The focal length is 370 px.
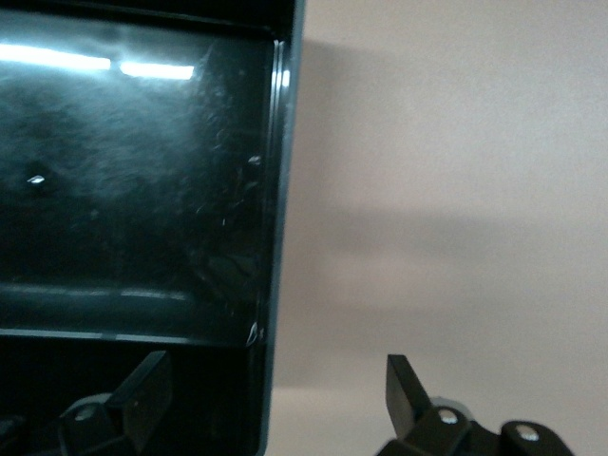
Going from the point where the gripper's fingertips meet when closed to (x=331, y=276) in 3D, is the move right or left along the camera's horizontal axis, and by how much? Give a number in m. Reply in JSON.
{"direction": "right", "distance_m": 0.029}

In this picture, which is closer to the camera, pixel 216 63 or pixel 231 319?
pixel 216 63

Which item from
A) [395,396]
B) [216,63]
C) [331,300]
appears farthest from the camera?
[331,300]

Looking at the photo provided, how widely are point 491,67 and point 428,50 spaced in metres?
0.046

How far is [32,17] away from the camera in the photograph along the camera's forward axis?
0.717ft

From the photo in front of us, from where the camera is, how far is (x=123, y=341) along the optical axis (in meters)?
0.269

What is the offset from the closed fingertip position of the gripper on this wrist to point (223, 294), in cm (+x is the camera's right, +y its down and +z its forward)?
(-5.0, -1.3, 10.5)

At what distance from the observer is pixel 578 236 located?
0.281 meters

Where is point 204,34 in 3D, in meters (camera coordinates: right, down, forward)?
(-0.064, -0.122, 0.228)

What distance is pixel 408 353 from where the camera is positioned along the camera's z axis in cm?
29.3

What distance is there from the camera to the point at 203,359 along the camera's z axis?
0.265m

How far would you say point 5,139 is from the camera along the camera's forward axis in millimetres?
233

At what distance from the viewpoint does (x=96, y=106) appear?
0.763 feet

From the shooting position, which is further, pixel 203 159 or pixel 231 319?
pixel 231 319

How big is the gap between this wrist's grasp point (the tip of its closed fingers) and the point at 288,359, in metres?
0.128

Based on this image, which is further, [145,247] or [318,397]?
[318,397]

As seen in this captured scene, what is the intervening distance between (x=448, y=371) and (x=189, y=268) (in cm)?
22.2

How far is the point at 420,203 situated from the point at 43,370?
0.919 feet

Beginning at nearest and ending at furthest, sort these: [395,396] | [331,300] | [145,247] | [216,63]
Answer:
1. [395,396]
2. [216,63]
3. [145,247]
4. [331,300]

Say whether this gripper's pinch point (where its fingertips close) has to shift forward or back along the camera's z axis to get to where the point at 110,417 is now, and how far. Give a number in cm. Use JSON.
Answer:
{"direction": "back", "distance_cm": 5.6}

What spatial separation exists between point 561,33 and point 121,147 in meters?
0.304

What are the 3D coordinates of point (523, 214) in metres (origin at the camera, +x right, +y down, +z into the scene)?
(0.163, -0.011, 0.273)

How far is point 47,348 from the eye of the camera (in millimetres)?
255

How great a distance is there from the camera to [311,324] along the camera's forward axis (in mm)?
280

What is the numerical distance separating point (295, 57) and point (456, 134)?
0.516 ft

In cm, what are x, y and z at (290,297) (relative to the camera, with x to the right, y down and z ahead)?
(-1.2, 5.1, 27.3)

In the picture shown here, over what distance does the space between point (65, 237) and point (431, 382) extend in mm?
298
